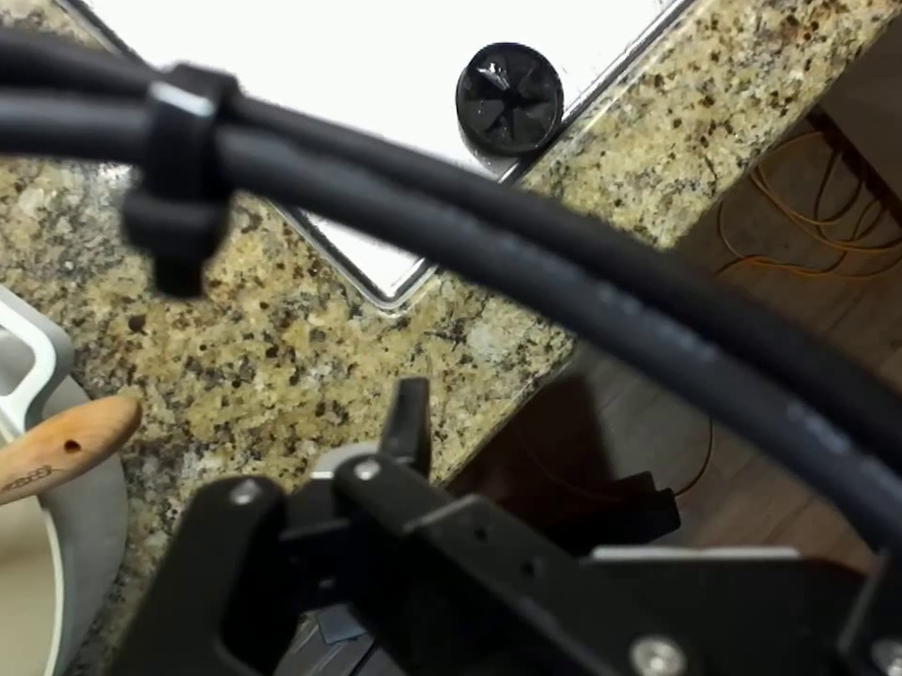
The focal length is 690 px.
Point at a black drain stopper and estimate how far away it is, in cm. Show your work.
Position in the image: (507, 90)
Opposite edges: (509, 43), (509, 155)
Apparent size = 155 − 43 = 112 px
Real size ≈ 6.2 cm
Distance = focal length × real size / apparent size = 690 × 6.2 / 112 = 38.2 cm
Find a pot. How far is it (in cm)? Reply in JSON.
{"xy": [19, 571], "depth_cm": 37.1}
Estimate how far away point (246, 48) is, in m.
0.375
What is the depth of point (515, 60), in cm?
38.6
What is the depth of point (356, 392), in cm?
39.7
